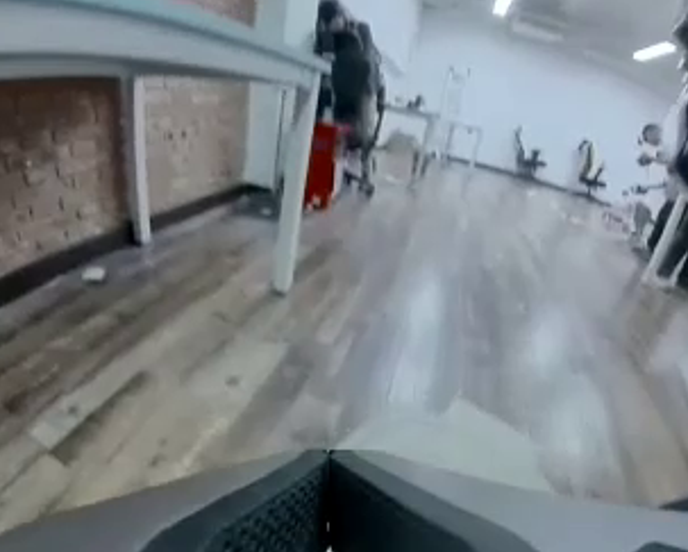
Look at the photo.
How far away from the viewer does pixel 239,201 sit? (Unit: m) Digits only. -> 2.06
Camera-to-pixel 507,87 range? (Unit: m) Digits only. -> 5.28
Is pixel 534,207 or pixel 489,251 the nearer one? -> pixel 489,251
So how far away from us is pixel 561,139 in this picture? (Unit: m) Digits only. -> 5.38
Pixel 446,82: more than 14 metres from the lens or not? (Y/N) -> N
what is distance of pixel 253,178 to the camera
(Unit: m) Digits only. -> 2.12
